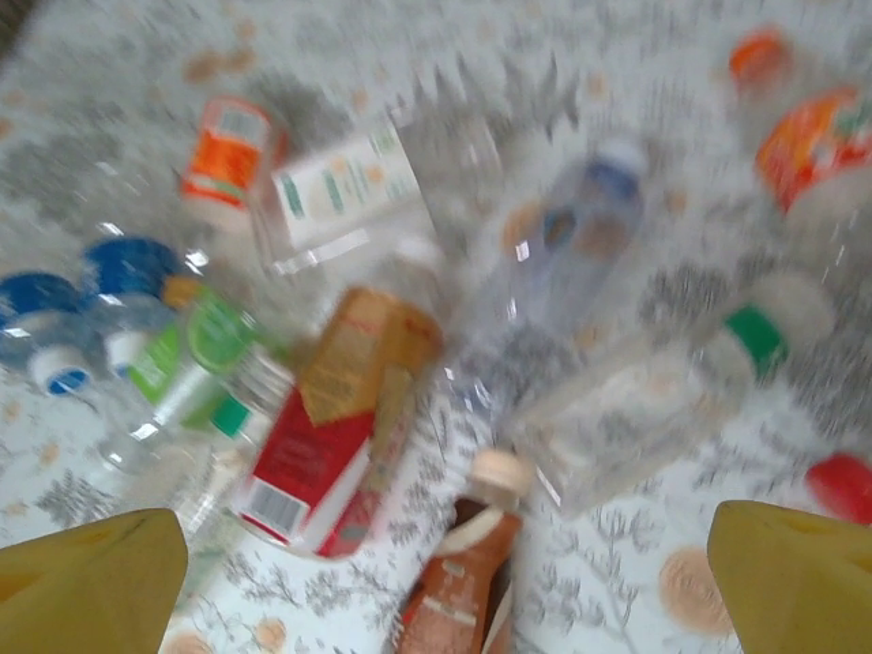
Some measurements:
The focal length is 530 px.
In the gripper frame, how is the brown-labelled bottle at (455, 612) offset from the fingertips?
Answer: right by 0.7 cm; down by 14.5 cm; forward by 9.1 cm
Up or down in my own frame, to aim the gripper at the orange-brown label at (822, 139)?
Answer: up
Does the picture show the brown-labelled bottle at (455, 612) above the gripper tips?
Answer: no
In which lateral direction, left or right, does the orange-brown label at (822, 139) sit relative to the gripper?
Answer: right
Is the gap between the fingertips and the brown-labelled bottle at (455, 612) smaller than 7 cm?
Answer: no
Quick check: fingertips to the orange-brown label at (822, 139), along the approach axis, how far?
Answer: around 20.5 cm
